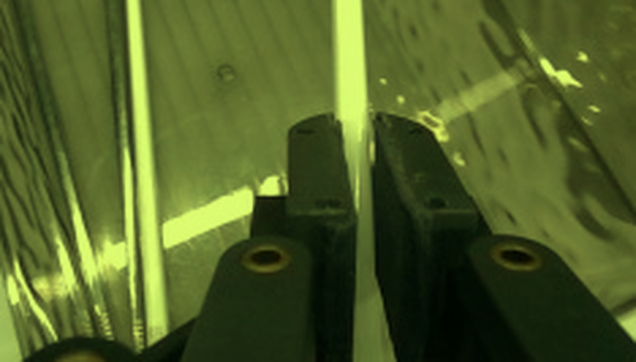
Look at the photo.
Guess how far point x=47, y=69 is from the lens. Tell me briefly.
23.0 centimetres, roughly.
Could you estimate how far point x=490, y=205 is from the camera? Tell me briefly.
22.6 centimetres or so.
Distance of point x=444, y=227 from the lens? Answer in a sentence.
Point x=444, y=227 sits about 7.4 centimetres away.
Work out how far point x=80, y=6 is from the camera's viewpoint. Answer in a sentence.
It's 23.9 centimetres away.
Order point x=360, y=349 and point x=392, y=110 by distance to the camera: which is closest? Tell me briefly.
Closer: point x=360, y=349
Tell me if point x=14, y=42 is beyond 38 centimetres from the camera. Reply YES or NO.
NO
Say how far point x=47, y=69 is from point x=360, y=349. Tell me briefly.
Looks like 19.1 centimetres.
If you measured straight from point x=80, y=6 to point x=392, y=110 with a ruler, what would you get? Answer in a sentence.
It comes to 13.8 centimetres.
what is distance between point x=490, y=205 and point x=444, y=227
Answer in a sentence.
It's about 16.0 centimetres.
